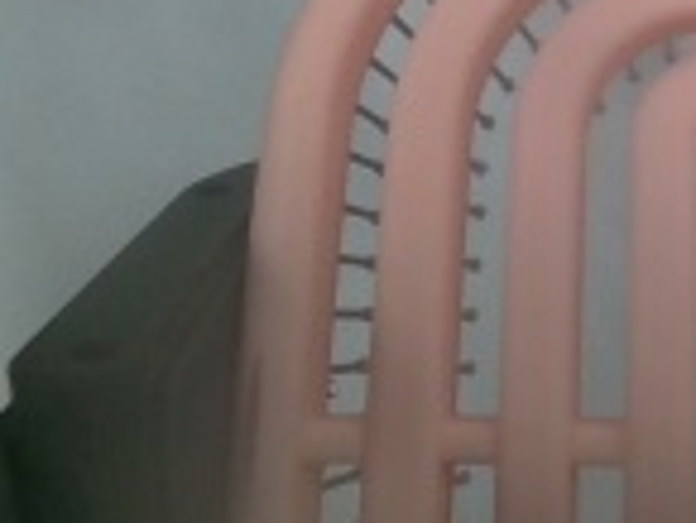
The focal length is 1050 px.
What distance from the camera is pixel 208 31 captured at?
8.21 inches

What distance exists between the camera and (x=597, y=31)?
0.072 m

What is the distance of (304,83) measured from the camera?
80 mm

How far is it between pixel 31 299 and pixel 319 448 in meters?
0.154

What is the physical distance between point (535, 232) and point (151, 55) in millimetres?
155

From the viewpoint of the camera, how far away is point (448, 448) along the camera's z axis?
0.071m

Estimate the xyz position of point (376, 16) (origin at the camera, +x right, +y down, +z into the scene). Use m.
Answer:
(0.002, -0.019, 0.080)

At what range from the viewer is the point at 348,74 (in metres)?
0.080

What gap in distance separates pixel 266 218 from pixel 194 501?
0.020m

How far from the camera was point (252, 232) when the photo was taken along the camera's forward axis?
0.265 feet

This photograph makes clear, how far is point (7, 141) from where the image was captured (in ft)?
0.729

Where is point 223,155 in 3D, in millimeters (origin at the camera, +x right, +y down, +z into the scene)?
(-23, -20, 208)

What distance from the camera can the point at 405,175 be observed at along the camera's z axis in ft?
0.251

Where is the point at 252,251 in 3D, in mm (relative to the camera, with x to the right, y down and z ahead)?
(-7, -1, 80)

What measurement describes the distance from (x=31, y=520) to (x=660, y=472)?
39 millimetres

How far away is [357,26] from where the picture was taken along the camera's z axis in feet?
0.260
